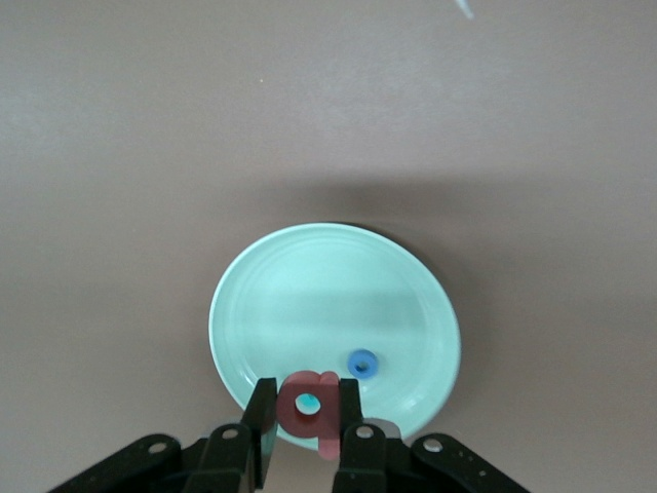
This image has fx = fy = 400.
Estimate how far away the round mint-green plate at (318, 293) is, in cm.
30.5
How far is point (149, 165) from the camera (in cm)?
31.8
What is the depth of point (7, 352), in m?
0.391
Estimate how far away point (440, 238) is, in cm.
30.0
